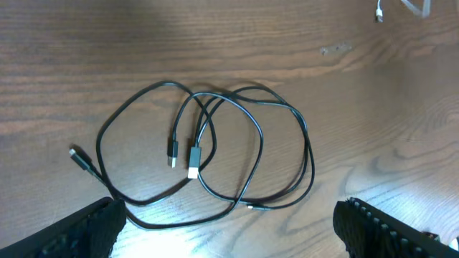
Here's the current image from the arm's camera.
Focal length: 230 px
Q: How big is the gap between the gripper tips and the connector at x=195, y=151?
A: 8in.
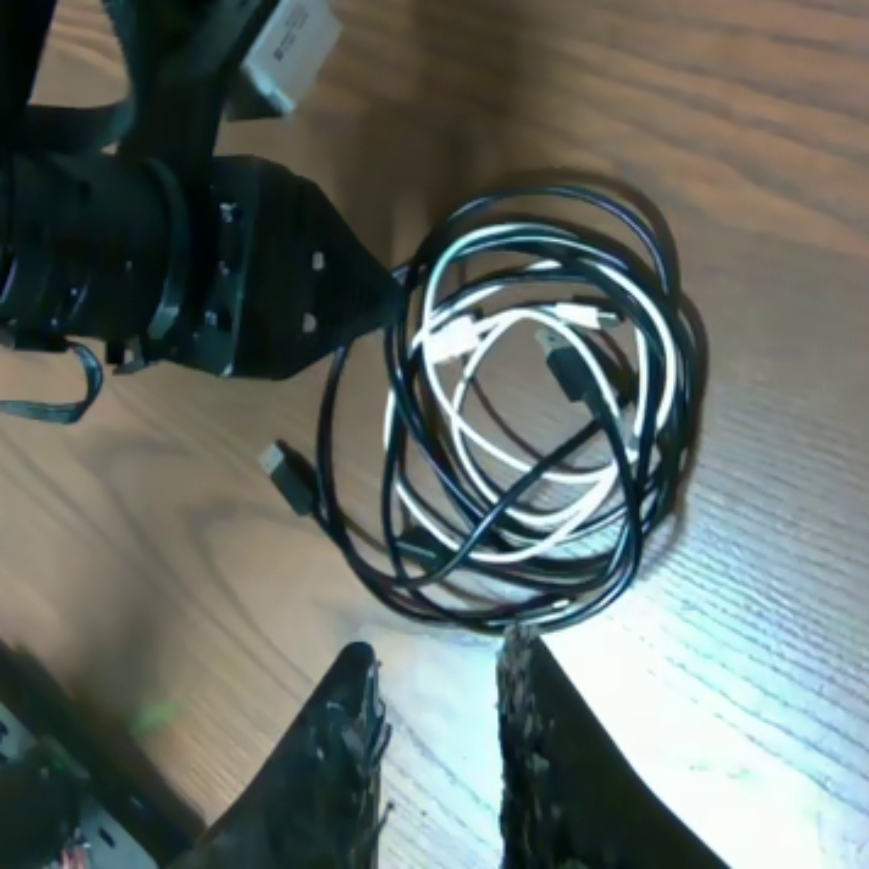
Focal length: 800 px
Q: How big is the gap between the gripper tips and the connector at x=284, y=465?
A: 12in.
